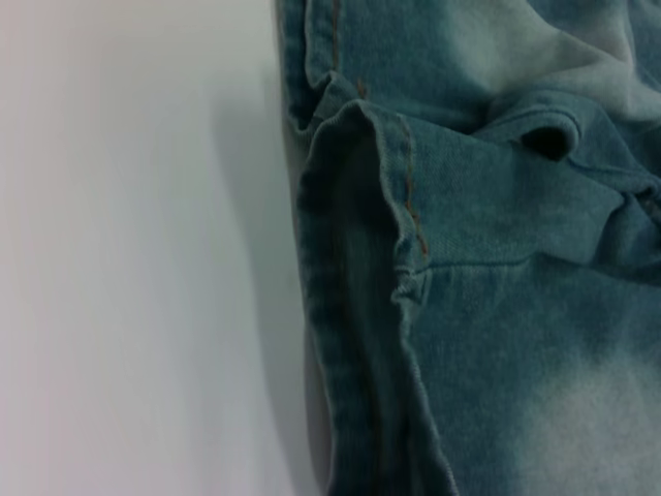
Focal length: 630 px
**Question:** Find the distance between the hem seen at (360, 259) and the camera. In inches, please.
**Answer:** 8.1

**Question:** Find the distance between the spot at pixel (526, 318) and the camera. In inches, please.
**Answer:** 10.2

**Question:** Find the distance between the spot at pixel (530, 261) and the camera. In inches, please.
**Answer:** 9.5

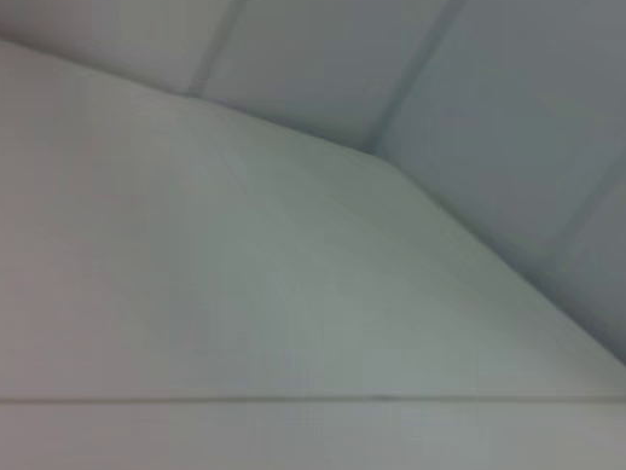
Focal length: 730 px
**Question:** Find the distance between the spot at pixel (288, 401) and the camera. In inches, please.
**Answer:** 18.5

**Question:** Find the distance between the spot at pixel (471, 292) and the camera. In inches, please.
**Answer:** 33.4

**Question:** Find the distance between the spot at pixel (67, 251) and the camera. In inches, please.
**Answer:** 19.6

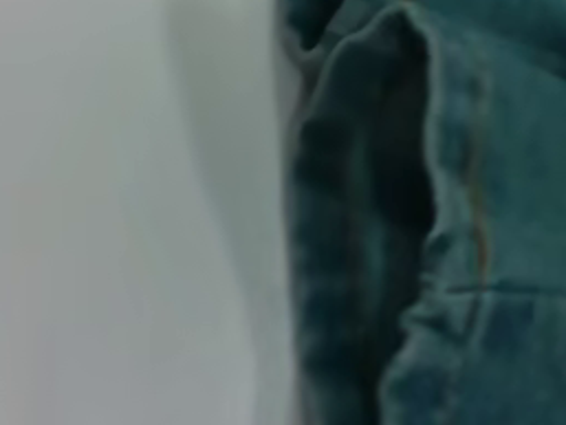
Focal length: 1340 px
**Question:** Find the distance between the stitched hems seen at (426, 296) and the camera. In inches, please.
**Answer:** 9.3

**Question:** Find the distance between the spot at pixel (71, 168) and the camera. In inches, please.
**Answer:** 8.8

**Question:** Find the distance between the spot at pixel (249, 16) and the camera. In inches, please.
**Answer:** 10.4

